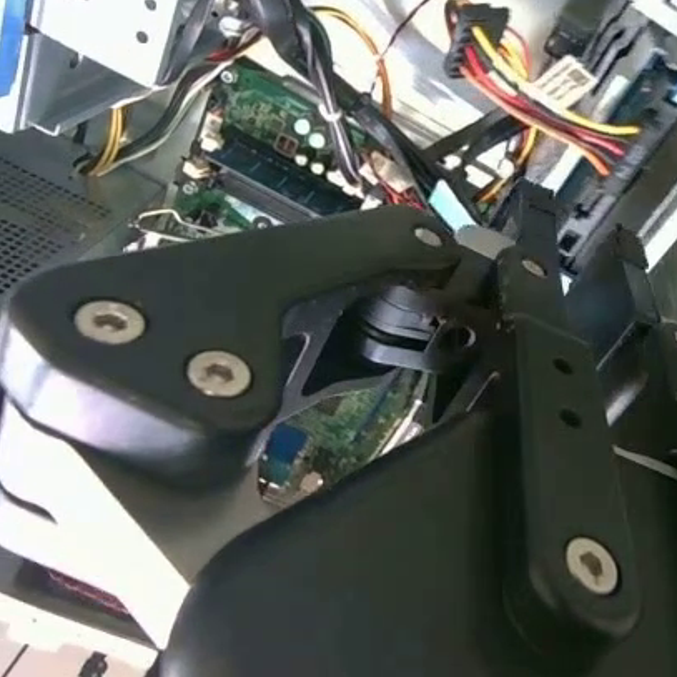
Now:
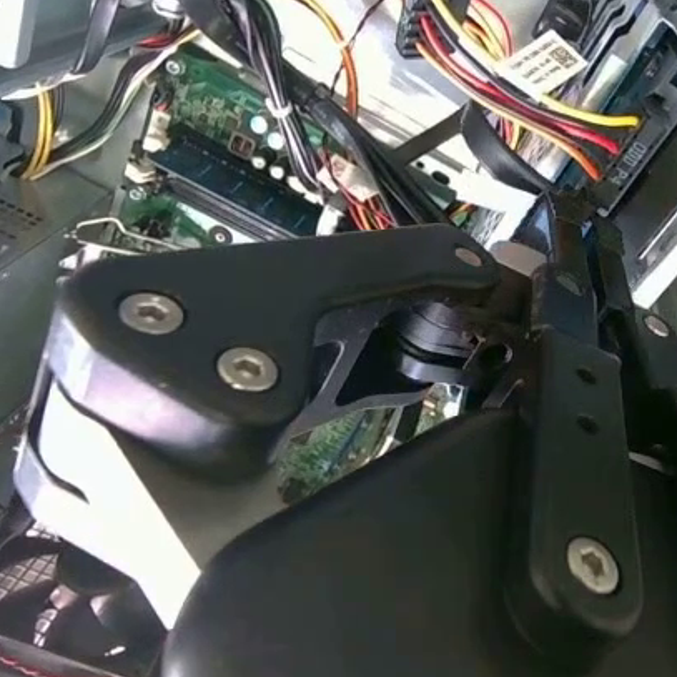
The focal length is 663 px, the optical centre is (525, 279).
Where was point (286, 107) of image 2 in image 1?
[337, 112]
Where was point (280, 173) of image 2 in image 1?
[320, 169]
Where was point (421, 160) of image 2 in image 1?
[445, 158]
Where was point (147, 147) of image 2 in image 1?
[205, 146]
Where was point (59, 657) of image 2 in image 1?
hidden
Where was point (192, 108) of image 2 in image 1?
[241, 113]
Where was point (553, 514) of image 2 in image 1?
on the gripper
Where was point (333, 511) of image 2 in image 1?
on the gripper
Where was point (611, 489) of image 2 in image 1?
on the gripper
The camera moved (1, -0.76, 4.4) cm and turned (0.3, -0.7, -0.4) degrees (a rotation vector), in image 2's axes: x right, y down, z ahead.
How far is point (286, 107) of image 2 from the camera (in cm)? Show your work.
In image 1: (337, 112)
Lens distortion: small
Corrected for the turn = (337, 112) rotated by (-0.3, 0.7, 0.4) degrees = (347, 115)
Shift in x = 347 - 286 = 61 px
Pixels from centre = 347 - 525 = -178 px
Depth = (focal length * move right - pixels from centre * move ahead) / shift = (663 * 1 - (-178) * 4.4) / 61 = (663 - (-783.2)) / 61 = 1446.2 / 61 = 23.7 cm
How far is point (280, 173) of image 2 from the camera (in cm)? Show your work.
In image 1: (320, 169)
Lens distortion: small
Corrected for the turn = (320, 169) rotated by (-0.3, 0.7, 0.4) degrees = (330, 172)
Shift in x = 330 - 280 = 50 px
Pixels from centre = 330 - 525 = -195 px
Depth = (focal length * move right - pixels from centre * move ahead) / shift = (663 * 1 - (-195) * 4.4) / 50 = (663 - (-858)) / 50 = 1521 / 50 = 30.4 cm
